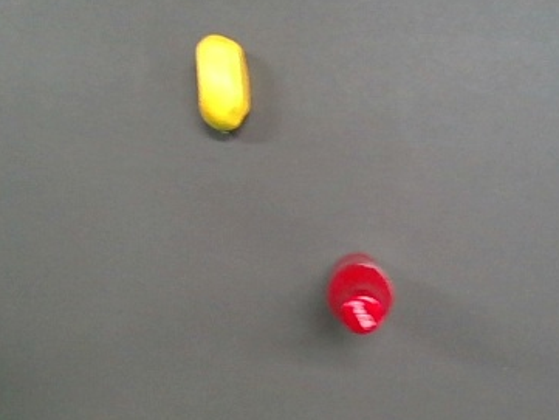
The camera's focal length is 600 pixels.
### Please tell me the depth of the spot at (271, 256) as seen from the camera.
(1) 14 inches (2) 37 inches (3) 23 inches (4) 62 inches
3

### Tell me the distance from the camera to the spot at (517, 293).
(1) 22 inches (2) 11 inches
1

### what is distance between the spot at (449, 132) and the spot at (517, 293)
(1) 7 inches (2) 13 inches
1

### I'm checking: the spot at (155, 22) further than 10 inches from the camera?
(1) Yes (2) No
1

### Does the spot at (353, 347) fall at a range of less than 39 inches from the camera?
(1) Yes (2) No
1

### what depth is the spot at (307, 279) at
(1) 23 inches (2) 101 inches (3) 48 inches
1

